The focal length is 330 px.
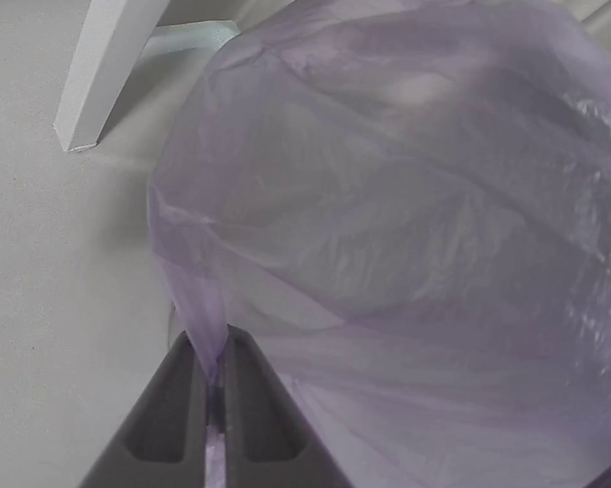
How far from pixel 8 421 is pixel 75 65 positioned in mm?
207

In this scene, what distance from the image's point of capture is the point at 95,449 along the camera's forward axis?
16.6cm

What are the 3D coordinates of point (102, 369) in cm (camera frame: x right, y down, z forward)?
(-11.7, 8.4, 18.0)

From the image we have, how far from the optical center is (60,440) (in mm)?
152

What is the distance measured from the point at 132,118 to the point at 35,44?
0.353ft

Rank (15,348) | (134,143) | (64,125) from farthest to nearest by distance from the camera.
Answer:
(134,143), (64,125), (15,348)

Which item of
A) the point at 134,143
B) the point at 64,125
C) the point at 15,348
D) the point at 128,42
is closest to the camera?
the point at 128,42

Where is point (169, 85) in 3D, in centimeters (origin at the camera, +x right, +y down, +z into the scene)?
(-12.4, -14.8, 27.1)

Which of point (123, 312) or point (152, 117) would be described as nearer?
point (123, 312)

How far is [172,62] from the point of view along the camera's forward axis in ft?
0.923

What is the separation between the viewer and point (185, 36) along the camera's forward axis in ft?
0.974

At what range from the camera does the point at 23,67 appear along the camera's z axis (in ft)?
0.539

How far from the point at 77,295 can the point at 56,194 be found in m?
0.069

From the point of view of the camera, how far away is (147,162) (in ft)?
0.767

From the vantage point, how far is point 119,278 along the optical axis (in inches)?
7.88

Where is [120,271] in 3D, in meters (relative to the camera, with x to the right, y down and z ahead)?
(-0.120, 0.023, 0.201)

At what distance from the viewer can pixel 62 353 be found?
0.537 ft

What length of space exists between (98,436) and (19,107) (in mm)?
228

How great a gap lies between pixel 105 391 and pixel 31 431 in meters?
0.051

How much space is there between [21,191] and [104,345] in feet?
0.370

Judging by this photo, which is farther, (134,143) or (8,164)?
(134,143)

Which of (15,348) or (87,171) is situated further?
(87,171)

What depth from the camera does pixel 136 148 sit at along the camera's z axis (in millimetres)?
229
